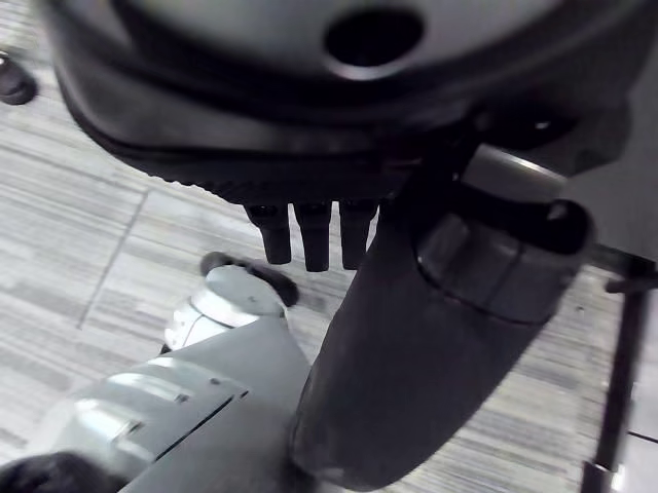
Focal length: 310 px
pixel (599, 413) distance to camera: 59.1cm
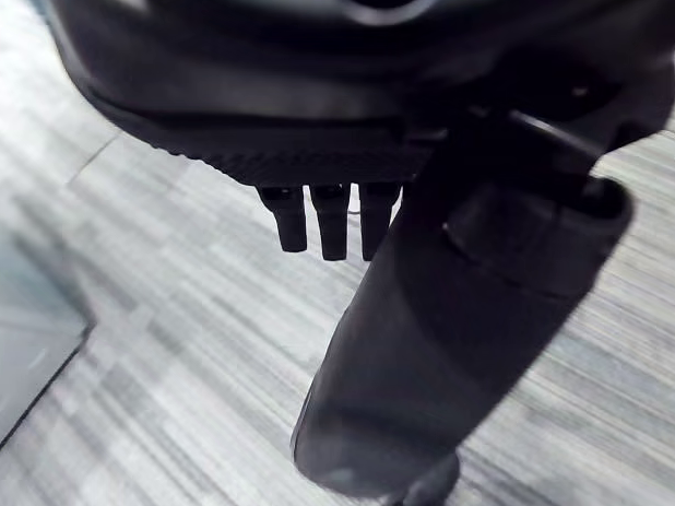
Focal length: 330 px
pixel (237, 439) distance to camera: 59.6cm
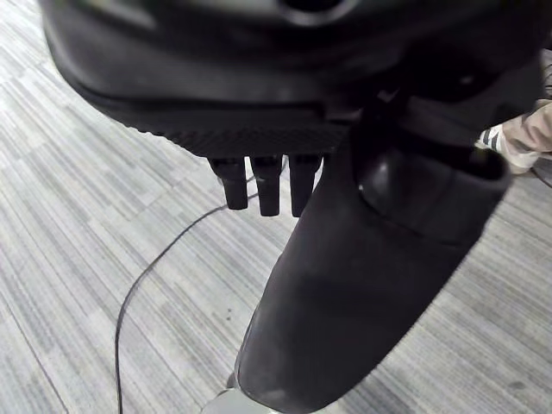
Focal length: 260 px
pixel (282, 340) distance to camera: 9.5cm
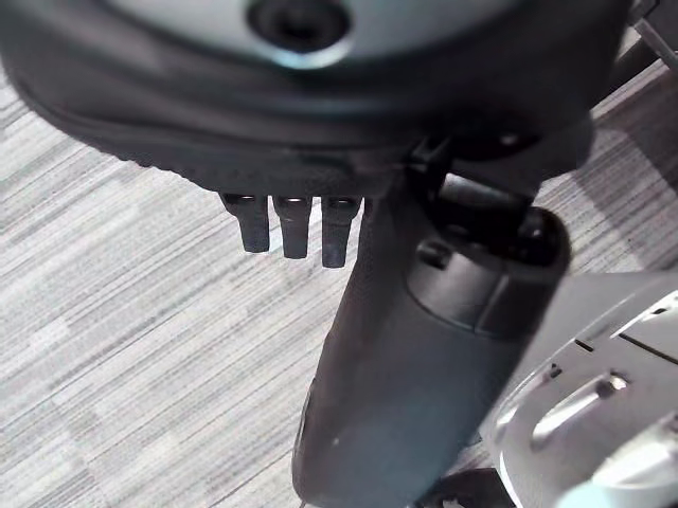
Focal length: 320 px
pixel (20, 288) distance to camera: 63.5cm
